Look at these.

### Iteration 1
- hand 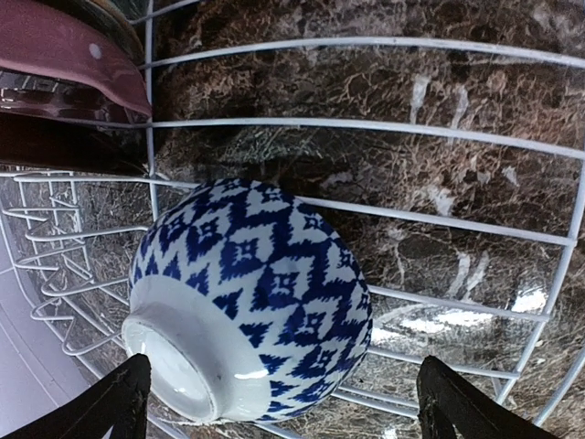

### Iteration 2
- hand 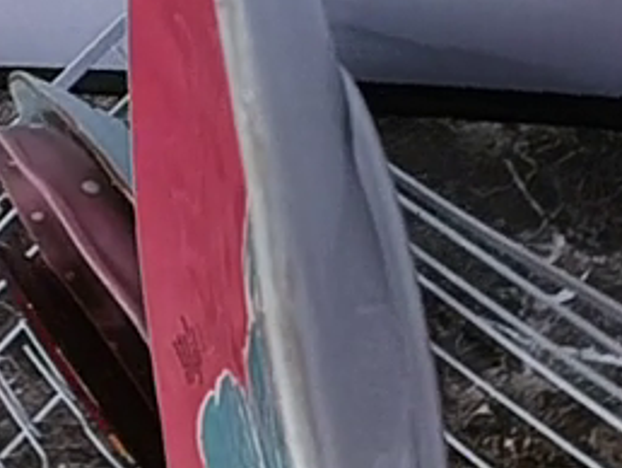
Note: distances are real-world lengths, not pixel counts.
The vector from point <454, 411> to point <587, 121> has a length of 18 cm.
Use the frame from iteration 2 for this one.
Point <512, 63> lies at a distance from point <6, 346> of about 36 cm.
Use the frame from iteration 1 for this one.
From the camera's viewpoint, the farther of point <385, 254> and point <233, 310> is point <385, 254>.
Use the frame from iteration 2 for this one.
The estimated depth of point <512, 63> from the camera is 46 cm.
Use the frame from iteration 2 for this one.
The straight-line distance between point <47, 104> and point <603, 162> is 28 cm.
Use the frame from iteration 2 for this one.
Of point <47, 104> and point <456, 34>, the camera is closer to point <47, 104>.
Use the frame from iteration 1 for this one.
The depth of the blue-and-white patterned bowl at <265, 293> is 9 cm.
